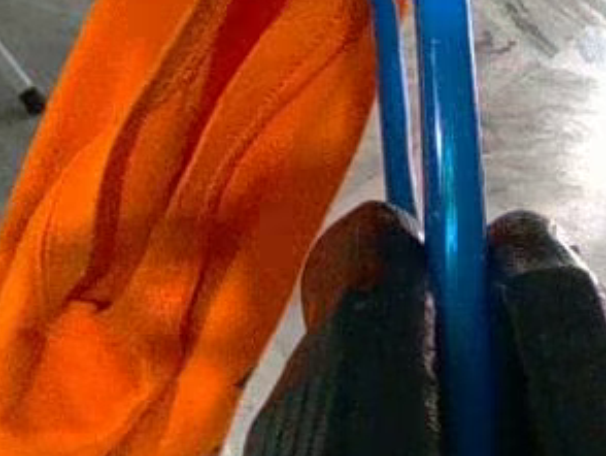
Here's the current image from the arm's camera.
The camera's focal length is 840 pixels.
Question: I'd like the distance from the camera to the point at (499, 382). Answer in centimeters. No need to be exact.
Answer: 7 cm

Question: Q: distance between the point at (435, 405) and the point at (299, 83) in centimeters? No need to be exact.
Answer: 11 cm

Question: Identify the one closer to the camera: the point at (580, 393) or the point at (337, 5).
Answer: The point at (580, 393)

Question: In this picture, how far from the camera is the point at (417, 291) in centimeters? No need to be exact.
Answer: 7 cm

